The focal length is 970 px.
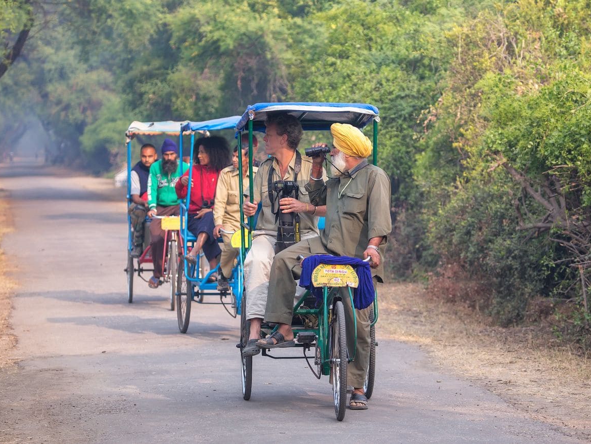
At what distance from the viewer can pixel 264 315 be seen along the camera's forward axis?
7.31m

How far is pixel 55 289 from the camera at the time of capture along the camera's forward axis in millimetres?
15365

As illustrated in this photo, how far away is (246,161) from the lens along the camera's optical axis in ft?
34.5

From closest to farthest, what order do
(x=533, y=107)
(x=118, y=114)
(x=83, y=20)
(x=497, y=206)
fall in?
(x=533, y=107) < (x=497, y=206) < (x=83, y=20) < (x=118, y=114)

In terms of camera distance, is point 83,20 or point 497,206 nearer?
point 497,206

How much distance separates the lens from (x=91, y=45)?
1485 inches

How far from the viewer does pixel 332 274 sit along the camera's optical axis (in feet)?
21.7

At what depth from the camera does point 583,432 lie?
21.1 ft

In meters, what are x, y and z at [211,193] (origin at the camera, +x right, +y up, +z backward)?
(-0.99, 0.33, -11.45)

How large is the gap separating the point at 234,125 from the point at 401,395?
144 inches

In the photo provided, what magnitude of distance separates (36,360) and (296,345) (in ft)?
11.3

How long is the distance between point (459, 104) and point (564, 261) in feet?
15.9

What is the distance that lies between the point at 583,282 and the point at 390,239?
766 cm

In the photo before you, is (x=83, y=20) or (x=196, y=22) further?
(x=83, y=20)

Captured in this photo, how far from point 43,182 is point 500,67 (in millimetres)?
51058

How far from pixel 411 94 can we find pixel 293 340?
457 inches

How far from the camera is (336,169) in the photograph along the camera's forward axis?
7.26 metres

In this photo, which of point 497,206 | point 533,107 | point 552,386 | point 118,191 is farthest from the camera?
point 118,191

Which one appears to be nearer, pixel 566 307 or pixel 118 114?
pixel 566 307

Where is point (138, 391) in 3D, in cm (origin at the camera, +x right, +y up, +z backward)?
(-128, -138, -791)

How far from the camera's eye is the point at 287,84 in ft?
90.9

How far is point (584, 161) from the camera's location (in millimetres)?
9715

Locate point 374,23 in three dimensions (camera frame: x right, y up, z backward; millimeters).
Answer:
(1889, 4746, -23232)
